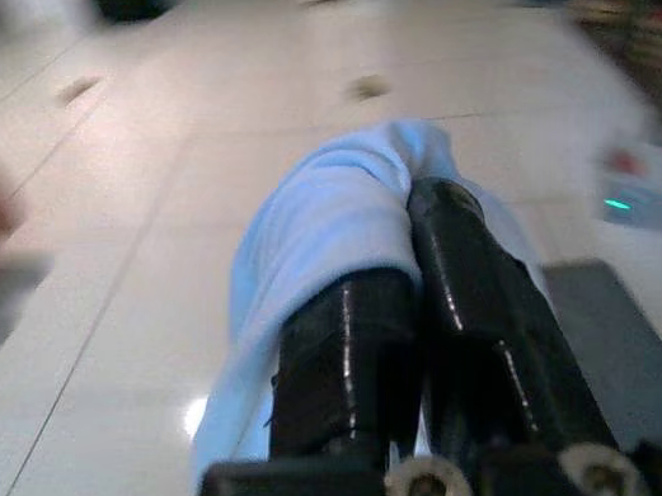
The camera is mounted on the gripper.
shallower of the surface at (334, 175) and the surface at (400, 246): surface at (400, 246)
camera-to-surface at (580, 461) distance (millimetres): 64
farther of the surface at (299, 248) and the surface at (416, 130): surface at (416, 130)
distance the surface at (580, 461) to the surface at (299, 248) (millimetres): 46
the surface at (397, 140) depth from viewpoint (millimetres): 107
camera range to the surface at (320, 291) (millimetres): 64
